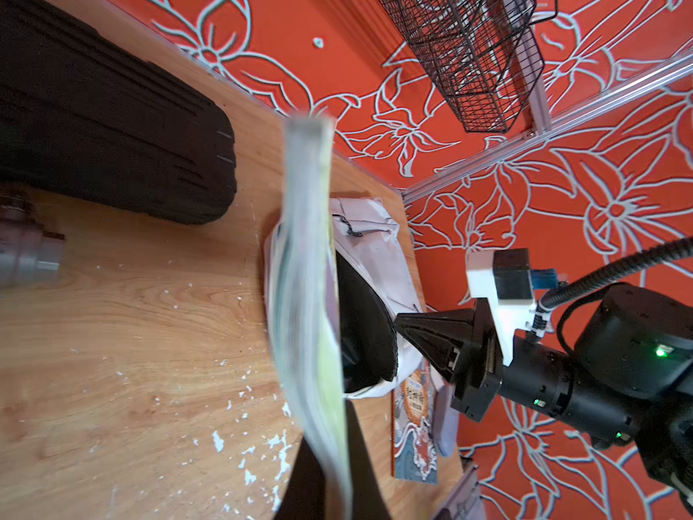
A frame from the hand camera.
(1) How distant is the point at <639, 495> from the point at <37, 60> (centimeters)? Number only.
Solution: 108.5
(2) Report the point-to-point distance between the point at <215, 26> and the point at <662, 437>. (Unit: centimeters) Number only.
Solution: 64.7
(3) Depth to the point at <129, 99>, please. (Unit: centimeters) Number only.
Solution: 25.7
(4) What's the camera depth reading for the point at <562, 119> (centimeters)? Number only.
Solution: 74.8
(5) Tell me the distance between the camera and the point at <662, 437>. (Unit: centimeters) Number only.
Solution: 24.7
(6) Need to know the nearer one: the point at <37, 60> or the point at <166, 305>.
Solution: point at <37, 60>
(7) Could you tell me how far apart the point at <166, 305> and the point at <562, 119> really are (centimeters)? Number only.
Solution: 93.0
(8) Which has more distance from the camera: the point at <639, 495> or the point at <215, 26>?
Solution: point at <639, 495>
